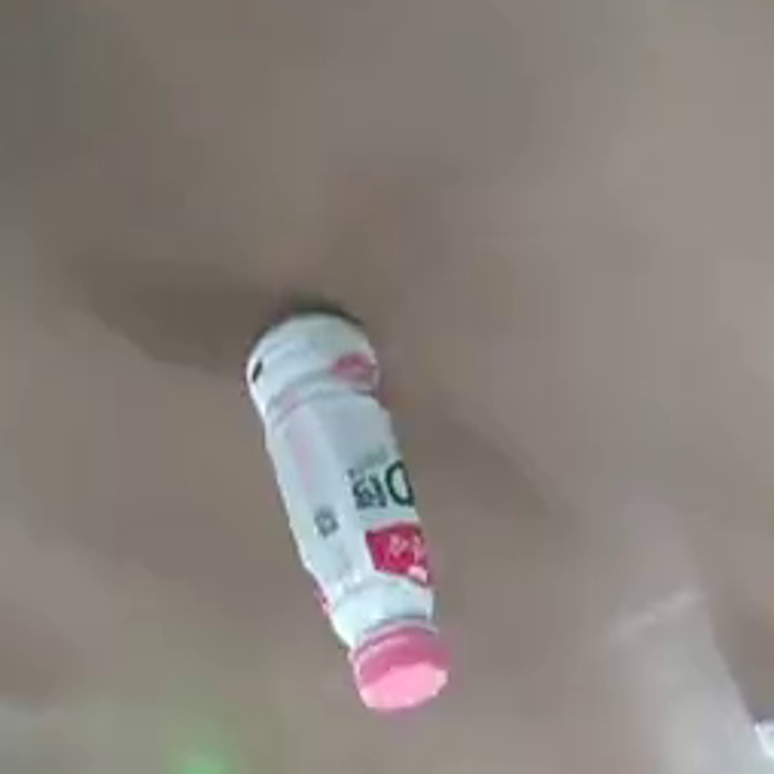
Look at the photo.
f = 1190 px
**which one's actually smaller, the white bottle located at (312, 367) or the pink cap located at (400, 665)?
[A] the pink cap [B] the white bottle**
[A] the pink cap

**Considering only the image's vertical axis, to reach the white bottle, which way does the pink cap located at (400, 665) need to move?
[A] down [B] up**
[B] up

